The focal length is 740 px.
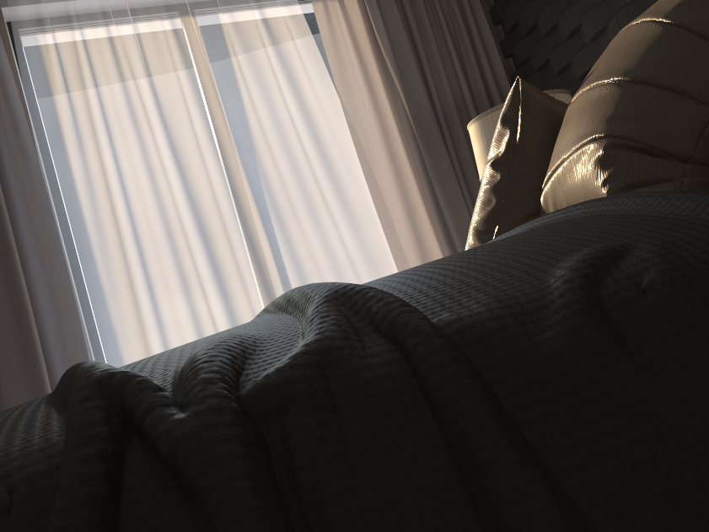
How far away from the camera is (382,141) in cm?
392

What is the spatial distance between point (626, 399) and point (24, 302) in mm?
3250

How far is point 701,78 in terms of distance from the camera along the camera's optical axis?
111 centimetres

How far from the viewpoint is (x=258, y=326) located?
566 millimetres

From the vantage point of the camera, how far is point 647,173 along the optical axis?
3.61 ft

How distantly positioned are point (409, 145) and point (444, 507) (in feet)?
11.9

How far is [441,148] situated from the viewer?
393cm

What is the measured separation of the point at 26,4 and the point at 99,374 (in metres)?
3.69

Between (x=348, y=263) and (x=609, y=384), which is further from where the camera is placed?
(x=348, y=263)

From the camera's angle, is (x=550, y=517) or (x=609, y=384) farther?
(x=609, y=384)

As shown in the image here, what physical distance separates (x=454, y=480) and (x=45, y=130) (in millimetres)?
3550

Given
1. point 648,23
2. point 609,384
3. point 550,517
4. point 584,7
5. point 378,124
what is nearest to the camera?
point 550,517

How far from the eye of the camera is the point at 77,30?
3.67 metres

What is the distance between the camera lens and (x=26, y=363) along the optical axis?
321 centimetres

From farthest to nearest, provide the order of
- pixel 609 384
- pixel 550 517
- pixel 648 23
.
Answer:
pixel 648 23, pixel 609 384, pixel 550 517

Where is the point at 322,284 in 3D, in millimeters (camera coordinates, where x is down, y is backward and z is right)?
(13, -521, -22)

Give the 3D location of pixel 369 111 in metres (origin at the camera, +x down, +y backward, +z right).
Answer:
(-0.82, -3.94, 0.08)

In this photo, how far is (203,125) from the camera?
3.76 metres

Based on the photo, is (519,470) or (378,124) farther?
(378,124)

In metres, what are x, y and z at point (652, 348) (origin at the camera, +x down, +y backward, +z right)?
(0.04, -0.38, 0.16)

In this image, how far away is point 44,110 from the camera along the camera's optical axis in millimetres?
3528

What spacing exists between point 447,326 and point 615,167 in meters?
0.83

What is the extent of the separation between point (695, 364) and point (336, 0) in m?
3.95
